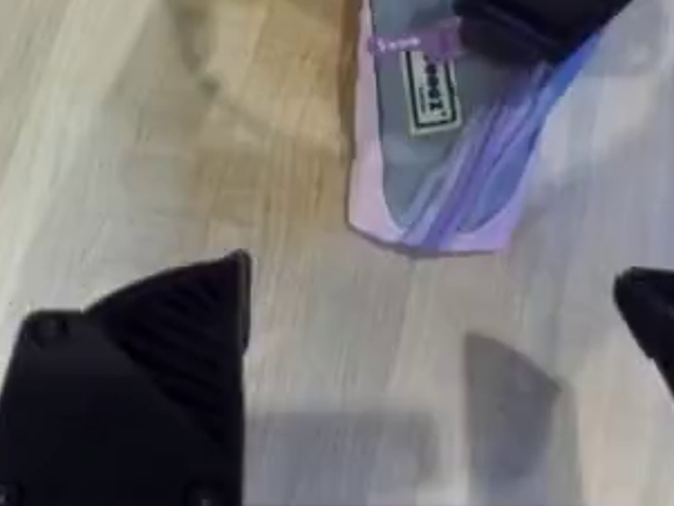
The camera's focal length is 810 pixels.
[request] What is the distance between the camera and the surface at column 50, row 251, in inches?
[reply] 13.4
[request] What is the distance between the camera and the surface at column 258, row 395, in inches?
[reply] 13.2
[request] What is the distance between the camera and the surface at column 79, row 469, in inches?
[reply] 4.8
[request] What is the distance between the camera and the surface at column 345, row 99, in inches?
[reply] 14.7
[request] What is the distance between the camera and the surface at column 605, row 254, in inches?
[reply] 14.5
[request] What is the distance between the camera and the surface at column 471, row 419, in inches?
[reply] 13.5
